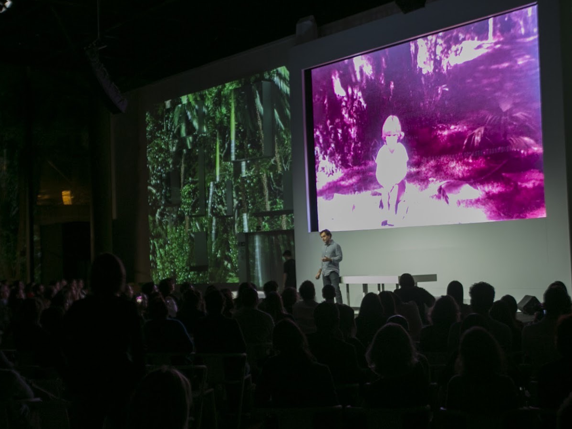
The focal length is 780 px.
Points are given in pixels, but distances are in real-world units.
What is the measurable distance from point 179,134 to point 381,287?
7344 mm

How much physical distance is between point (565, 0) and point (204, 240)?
30.9 feet

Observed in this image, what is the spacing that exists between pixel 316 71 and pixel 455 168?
351 cm

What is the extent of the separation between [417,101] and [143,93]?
9144mm

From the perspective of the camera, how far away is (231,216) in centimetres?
1592

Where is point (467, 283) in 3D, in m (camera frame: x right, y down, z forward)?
(2.60, 0.98, 11.02)

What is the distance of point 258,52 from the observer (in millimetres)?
15098

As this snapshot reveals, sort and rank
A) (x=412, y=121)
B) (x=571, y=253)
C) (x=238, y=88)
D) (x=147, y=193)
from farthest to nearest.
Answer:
(x=147, y=193) → (x=238, y=88) → (x=412, y=121) → (x=571, y=253)

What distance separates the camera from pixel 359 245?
41.3 feet

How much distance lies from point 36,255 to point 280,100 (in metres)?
6.85

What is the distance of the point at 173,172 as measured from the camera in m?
17.5

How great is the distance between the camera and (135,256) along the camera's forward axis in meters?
18.5

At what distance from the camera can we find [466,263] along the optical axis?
1089cm

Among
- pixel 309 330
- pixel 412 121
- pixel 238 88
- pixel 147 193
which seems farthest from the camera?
pixel 147 193

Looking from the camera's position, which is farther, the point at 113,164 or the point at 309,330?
the point at 113,164

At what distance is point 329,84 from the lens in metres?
13.0

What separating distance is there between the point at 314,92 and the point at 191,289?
6691 millimetres

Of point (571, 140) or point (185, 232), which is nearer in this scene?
point (571, 140)

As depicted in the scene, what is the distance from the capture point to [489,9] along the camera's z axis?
1033 centimetres

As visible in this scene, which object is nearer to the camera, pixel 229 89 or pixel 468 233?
pixel 468 233

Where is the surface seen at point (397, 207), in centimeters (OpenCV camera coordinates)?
(170, -10, 1184)

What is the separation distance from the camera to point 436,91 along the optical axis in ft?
36.6

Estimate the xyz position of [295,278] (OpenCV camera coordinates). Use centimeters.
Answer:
(17, 112, 1372)
